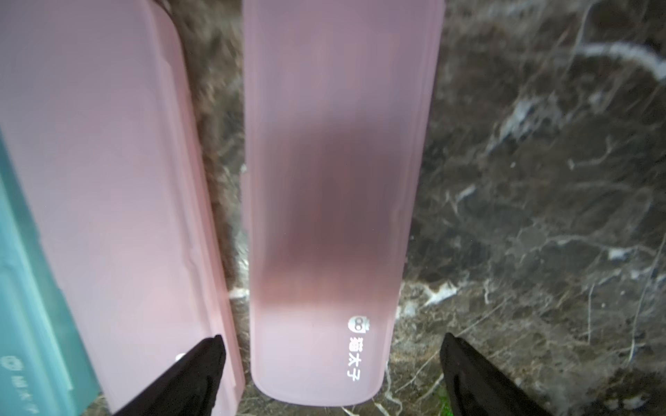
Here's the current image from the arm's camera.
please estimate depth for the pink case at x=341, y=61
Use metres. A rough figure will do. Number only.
0.11

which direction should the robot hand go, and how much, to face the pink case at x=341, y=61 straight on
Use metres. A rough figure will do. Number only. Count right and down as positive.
(0.00, -0.10)

